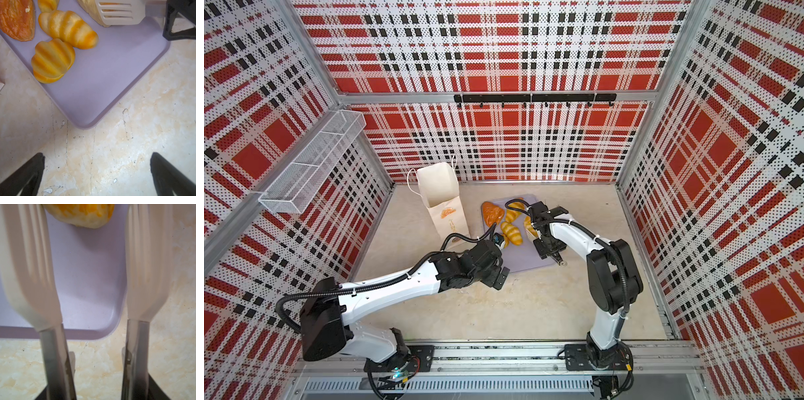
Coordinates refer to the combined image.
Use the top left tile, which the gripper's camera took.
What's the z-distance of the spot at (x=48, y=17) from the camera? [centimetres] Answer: Approximately 21.7 centimetres
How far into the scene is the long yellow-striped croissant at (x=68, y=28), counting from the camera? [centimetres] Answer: Approximately 21.3 centimetres
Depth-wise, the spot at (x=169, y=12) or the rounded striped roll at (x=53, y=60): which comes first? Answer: The spot at (x=169, y=12)
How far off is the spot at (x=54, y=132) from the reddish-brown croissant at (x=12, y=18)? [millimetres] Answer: Approximately 229 millimetres
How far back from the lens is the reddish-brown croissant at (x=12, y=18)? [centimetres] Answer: Approximately 21.7 centimetres
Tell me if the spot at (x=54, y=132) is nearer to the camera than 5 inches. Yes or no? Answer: No
